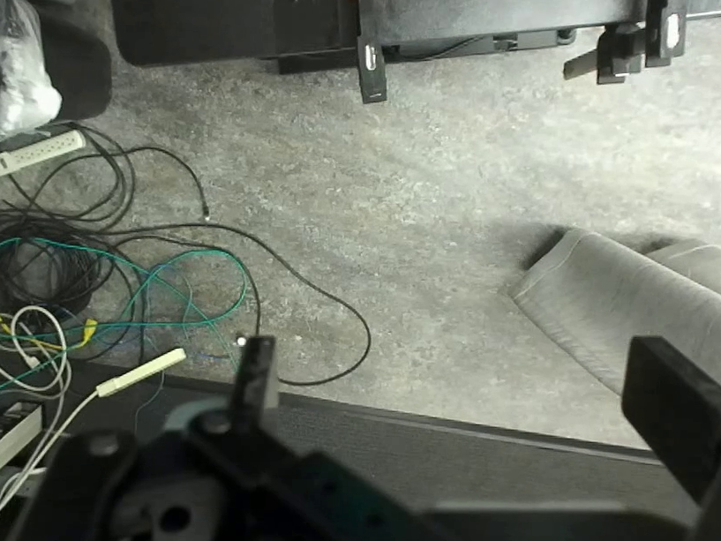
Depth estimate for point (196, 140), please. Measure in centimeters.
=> 166.5
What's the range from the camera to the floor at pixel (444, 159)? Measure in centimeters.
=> 163.1
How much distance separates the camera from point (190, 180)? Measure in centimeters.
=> 169.1
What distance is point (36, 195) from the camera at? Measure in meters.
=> 1.727
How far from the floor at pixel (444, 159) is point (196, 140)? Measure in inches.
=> 25.1
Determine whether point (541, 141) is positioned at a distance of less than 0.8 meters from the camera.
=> No.
